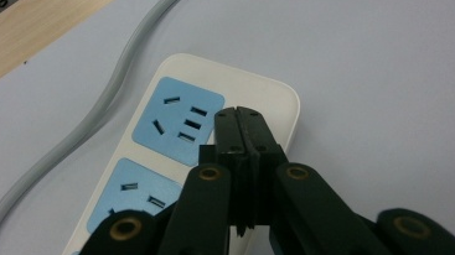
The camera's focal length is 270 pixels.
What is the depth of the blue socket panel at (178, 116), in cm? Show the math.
True size ≈ 3.4 cm
Edge pixels: (161, 154), (193, 85)
Size in the image = √((193 − 161)² + (154 − 85)²) = 76 px
Depth = focal length × true size ÷ size in the image = 270 × 3.4 ÷ 76 = 12.1 cm
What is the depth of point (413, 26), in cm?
14.3
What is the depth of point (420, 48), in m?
0.139
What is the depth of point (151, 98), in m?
0.128
